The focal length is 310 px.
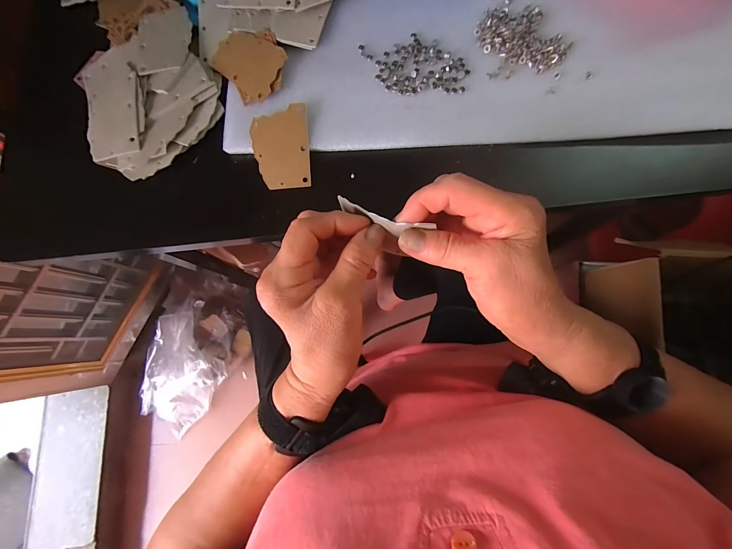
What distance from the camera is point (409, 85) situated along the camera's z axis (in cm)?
29.6

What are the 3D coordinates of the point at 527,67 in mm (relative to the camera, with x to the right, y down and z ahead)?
(152, -195, 291)

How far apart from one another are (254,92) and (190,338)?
839 millimetres

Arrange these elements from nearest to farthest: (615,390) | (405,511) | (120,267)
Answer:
(405,511)
(615,390)
(120,267)

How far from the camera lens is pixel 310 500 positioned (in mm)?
197

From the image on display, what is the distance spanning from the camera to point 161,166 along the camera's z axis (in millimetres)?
303

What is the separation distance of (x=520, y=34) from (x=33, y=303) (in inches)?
37.75

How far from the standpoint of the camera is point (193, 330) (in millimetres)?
924

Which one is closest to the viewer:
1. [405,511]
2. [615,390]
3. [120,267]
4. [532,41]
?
[405,511]

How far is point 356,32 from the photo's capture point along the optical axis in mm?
312

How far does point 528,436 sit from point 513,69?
12.39 inches

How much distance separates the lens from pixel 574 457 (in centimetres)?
18.2

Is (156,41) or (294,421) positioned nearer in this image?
(294,421)

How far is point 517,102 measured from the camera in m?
0.288

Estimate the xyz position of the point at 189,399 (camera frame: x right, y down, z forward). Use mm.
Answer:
(-544, 385, 951)

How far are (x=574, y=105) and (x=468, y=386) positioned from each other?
274 mm

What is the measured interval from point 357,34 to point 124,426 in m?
1.182

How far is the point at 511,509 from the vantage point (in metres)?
0.164

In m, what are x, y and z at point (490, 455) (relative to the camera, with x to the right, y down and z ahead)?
(0.078, 0.113, 0.192)

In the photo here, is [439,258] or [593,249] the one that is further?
[593,249]

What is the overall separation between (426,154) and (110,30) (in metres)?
0.372

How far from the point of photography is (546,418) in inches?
8.12

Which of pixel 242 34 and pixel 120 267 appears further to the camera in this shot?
pixel 120 267
